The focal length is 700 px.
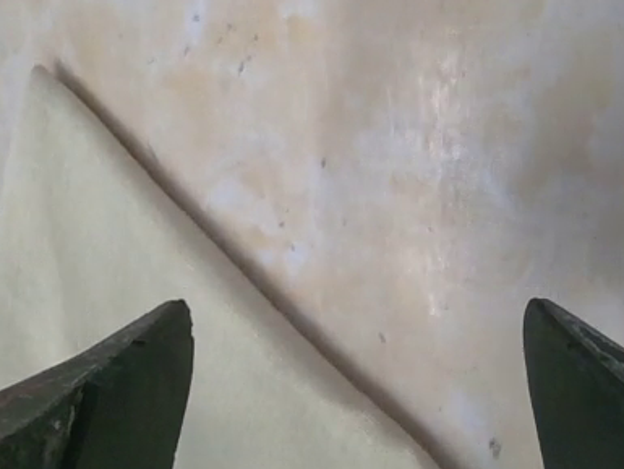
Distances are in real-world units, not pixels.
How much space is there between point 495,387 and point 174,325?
93 millimetres

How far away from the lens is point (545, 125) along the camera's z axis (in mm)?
157

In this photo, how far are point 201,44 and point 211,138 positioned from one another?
31 millimetres

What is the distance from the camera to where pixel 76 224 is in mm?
313

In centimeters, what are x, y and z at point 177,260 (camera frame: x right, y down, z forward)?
(-5.0, 1.0, 26.9)

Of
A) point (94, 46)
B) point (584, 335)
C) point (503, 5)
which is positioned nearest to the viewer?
point (584, 335)

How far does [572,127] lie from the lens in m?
0.152

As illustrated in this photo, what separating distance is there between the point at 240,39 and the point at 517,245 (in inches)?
4.18

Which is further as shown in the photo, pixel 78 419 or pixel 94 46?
pixel 94 46

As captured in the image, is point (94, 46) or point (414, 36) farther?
point (94, 46)

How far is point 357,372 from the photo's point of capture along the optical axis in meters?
0.219

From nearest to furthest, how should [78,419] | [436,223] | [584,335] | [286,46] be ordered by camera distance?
[78,419] → [584,335] → [436,223] → [286,46]

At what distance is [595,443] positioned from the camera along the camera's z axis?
0.100 metres

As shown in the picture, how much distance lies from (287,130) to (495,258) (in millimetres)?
75

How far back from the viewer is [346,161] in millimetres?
200

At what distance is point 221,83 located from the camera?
227 millimetres

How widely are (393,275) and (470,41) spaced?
2.72 inches

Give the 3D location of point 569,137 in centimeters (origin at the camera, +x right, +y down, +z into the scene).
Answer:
(5.8, -2.2, 15.4)

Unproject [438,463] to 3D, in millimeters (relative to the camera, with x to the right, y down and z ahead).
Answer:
(38, 68, 207)

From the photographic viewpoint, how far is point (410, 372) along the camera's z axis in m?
0.204

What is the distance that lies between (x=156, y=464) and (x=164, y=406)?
1.0 centimetres

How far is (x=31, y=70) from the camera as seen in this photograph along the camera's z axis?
304mm

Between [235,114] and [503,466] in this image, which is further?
[235,114]
